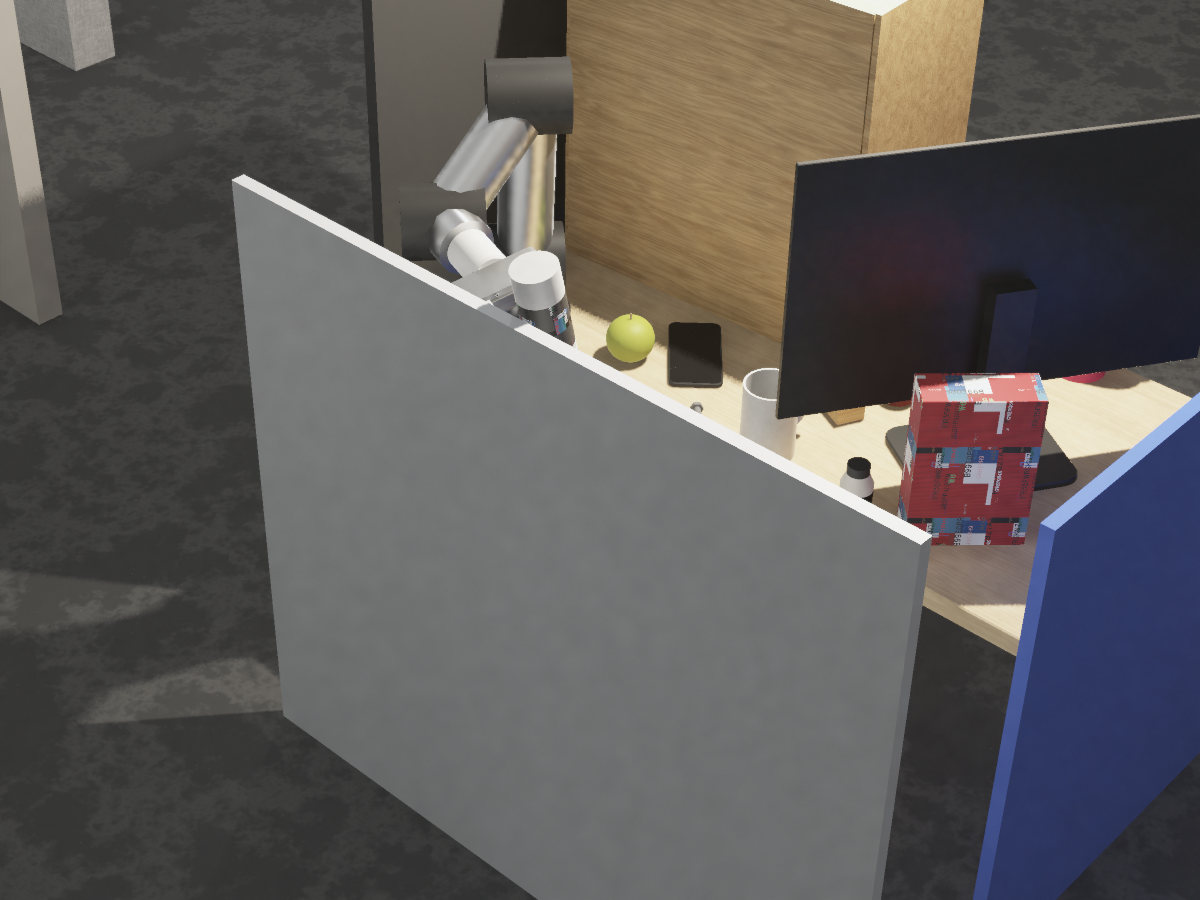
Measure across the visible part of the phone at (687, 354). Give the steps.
Real size ≈ 7.5 cm
Edges: (668, 354), (721, 354)
Size in pixels = 721 - 668 = 53 px
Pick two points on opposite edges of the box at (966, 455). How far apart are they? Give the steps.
Real size ≈ 16.2 cm
Edges: (905, 448), (1037, 465)
Size in pixels = √((1037 - 905)² + (465 - 448)²) = 133 px
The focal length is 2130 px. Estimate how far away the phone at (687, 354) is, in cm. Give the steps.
Distance = focal length × real size / size in pixels = 2130 × 7.5 / 53 = 301.4 cm
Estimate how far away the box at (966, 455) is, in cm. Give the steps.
Distance = focal length × real size / size in pixels = 2130 × 16.2 / 133 = 259.4 cm
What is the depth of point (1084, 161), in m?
2.577
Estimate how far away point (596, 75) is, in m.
3.024
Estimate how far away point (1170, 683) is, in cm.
298.0
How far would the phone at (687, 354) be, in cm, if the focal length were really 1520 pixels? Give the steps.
Distance = focal length × real size / size in pixels = 1520 × 7.5 / 53 = 215.1 cm
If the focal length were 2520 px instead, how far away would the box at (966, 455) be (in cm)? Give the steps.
Distance = focal length × real size / size in pixels = 2520 × 16.2 / 133 = 306.9 cm
